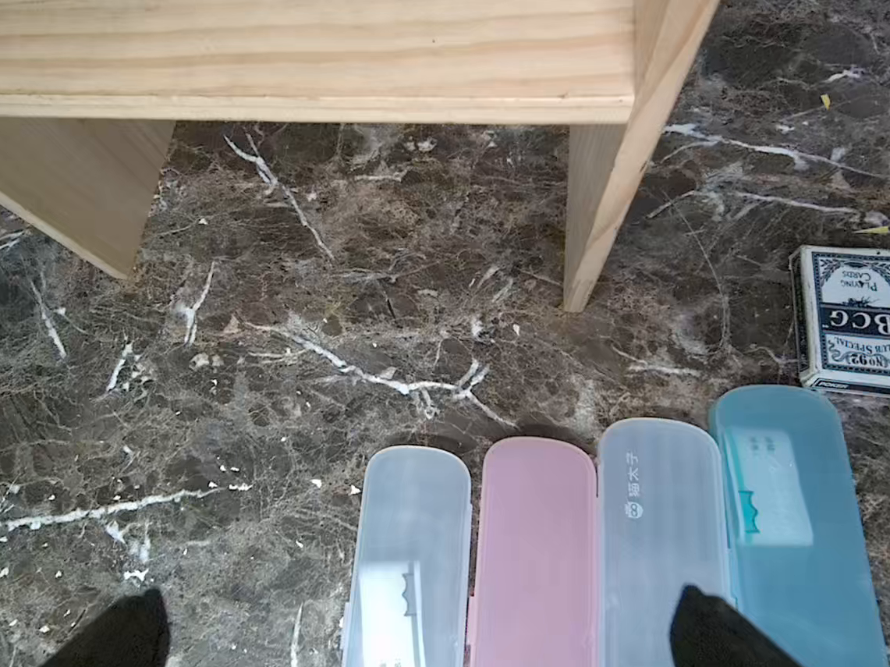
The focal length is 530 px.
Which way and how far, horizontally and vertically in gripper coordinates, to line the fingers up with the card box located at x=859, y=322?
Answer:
Right 29.7 centimeters / down 7.1 centimeters.
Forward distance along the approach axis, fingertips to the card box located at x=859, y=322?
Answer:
25.3 centimeters.
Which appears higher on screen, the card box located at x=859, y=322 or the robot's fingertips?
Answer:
The card box located at x=859, y=322.
